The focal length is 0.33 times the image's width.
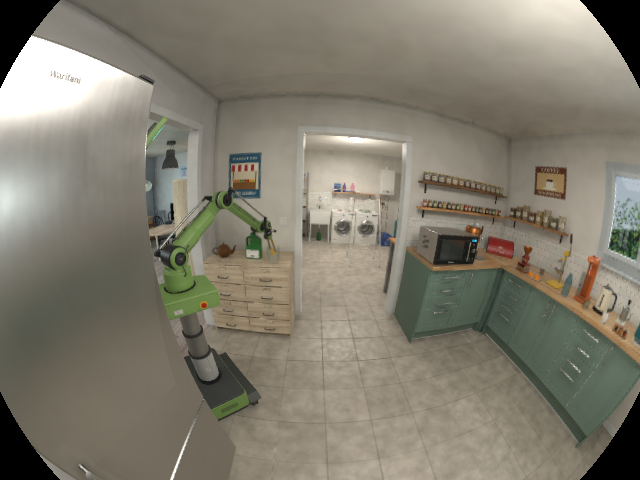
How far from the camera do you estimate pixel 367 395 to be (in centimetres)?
135.8

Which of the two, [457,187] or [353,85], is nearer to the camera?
[353,85]

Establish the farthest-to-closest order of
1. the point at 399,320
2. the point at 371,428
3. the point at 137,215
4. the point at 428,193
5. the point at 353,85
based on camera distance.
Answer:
1. the point at 399,320
2. the point at 428,193
3. the point at 353,85
4. the point at 371,428
5. the point at 137,215

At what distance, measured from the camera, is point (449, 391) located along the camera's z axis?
125.9cm

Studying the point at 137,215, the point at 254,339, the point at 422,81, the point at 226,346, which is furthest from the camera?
the point at 254,339

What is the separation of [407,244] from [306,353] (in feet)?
5.201

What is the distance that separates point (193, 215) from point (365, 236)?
446.3cm

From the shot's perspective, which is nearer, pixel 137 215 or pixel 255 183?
pixel 137 215

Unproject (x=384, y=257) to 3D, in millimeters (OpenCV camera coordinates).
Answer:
(1463, 397, 4681)

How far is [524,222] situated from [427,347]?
74.71 inches

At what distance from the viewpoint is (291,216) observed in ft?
7.125

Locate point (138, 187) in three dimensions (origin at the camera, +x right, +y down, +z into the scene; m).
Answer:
(-0.469, -0.136, 0.399)

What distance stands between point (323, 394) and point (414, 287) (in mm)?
1355

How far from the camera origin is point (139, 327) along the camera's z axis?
1.277ft

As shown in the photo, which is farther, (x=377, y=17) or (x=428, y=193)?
(x=428, y=193)

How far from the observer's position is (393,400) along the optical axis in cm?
128.2

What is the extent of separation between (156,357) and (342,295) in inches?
107.42

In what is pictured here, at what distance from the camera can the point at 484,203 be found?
216.0cm

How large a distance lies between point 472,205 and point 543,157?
121.9 centimetres

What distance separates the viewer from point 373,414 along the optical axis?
1172 mm

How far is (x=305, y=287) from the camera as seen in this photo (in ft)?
10.503

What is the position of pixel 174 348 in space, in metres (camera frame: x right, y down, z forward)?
(-0.488, 0.364, 0.534)

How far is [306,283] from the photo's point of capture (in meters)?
3.335
